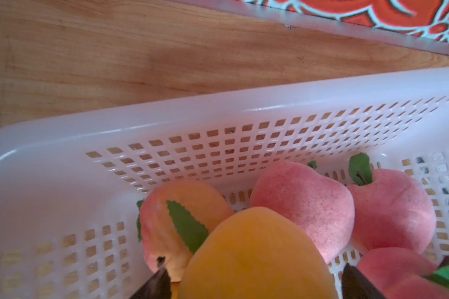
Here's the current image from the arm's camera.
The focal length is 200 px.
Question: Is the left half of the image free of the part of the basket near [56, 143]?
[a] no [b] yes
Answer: [a] no

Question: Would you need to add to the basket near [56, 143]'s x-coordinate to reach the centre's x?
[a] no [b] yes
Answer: [b] yes

